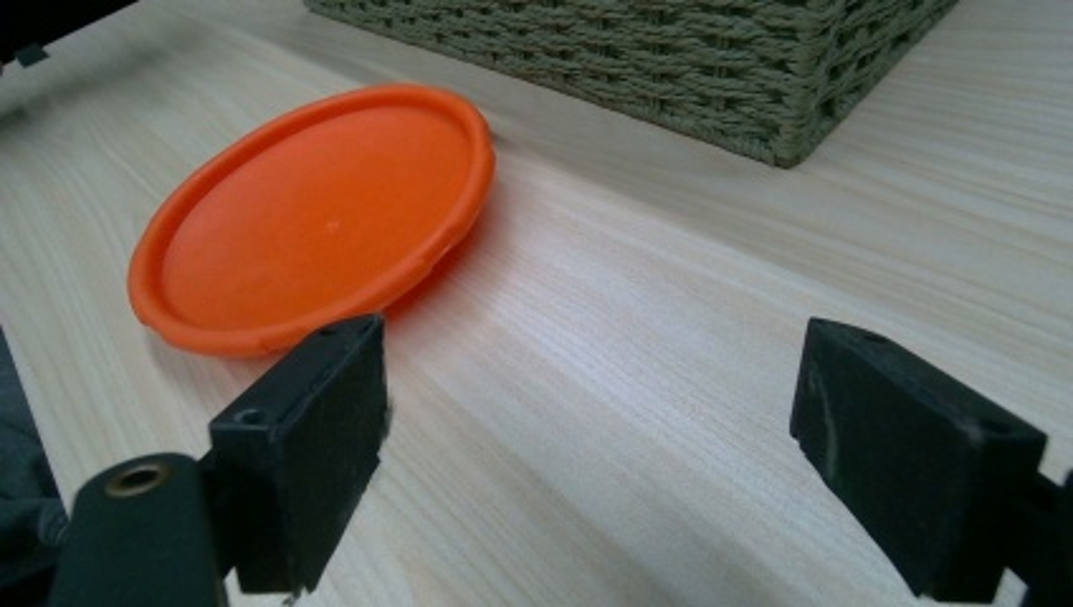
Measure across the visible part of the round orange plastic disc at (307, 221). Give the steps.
Actual size ≈ 14.5 cm
Opposite edges: (130, 293), (489, 149)
Size in pixels = sqrt((489 - 130)^2 + (293 - 149)^2) = 387 px
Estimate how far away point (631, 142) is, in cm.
23.0
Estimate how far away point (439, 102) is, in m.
0.240
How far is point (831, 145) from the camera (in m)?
0.204
